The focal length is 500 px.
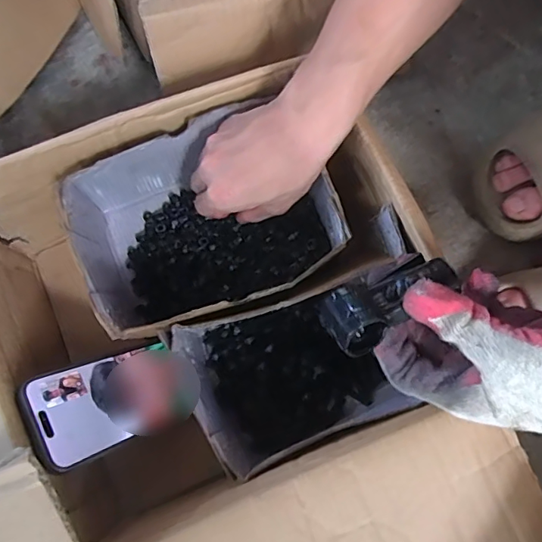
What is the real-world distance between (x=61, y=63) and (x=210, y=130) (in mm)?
260

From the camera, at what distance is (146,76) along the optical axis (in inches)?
21.99

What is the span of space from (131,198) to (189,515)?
29.4 cm

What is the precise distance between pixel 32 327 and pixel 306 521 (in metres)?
0.274

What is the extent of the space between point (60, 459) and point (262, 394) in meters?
0.169

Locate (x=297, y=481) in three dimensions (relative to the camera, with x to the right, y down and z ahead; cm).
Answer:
(1.7, 13.6, 32.4)

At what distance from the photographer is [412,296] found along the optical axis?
285mm

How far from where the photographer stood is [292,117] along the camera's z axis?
1.189 feet

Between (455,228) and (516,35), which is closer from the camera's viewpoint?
(455,228)

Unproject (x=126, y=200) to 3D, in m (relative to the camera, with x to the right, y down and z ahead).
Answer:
(-0.143, -0.069, 0.491)

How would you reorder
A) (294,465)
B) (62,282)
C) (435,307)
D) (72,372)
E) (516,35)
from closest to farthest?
(435,307) → (294,465) → (72,372) → (62,282) → (516,35)

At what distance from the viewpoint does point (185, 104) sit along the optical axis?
16.00 inches

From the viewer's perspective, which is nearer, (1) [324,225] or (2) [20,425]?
(2) [20,425]

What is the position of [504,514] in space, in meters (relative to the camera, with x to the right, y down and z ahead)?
(0.150, 0.156, 0.320)

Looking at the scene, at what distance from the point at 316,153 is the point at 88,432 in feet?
0.869

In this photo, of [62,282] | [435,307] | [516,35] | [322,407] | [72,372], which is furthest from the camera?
[516,35]

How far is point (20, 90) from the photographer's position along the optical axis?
547mm

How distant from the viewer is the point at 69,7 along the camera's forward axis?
55.8 cm

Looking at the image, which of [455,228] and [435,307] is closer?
[435,307]

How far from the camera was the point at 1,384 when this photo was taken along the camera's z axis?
35.1cm

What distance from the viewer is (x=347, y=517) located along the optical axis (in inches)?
12.55

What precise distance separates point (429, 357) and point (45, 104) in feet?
1.614

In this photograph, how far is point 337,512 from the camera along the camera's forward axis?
0.319 m
